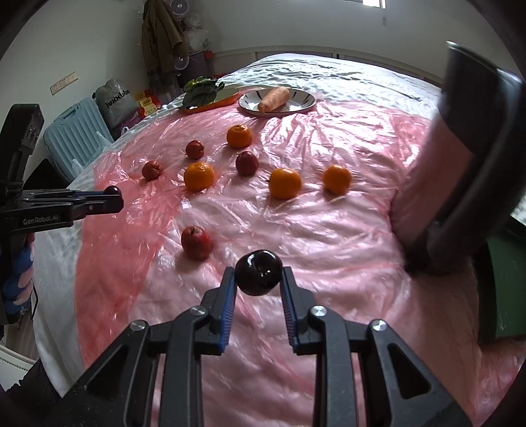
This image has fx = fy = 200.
[request] To grasp the lumpy red fruit at pixel (247, 163), what opening width is needed?
A. 0.11 m B. 0.19 m C. 0.06 m D. 0.03 m
[reply] D. 0.03 m
[request] For the lumpy red fruit at pixel (247, 163) and the pink plastic sheet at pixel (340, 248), whose distance to the camera is larger?
A. the lumpy red fruit B. the pink plastic sheet
[reply] A. the lumpy red fruit
[request] distance from camera to the red apple at pixel (196, 242)?
A. 0.32 m B. 0.19 m C. 0.11 m
[reply] B. 0.19 m
[request] Estimate how far the lumpy red fruit at pixel (247, 163) lies from the red apple at pixel (196, 242) in the physical scene.
A. 0.14 m B. 0.42 m C. 0.24 m
[reply] A. 0.14 m
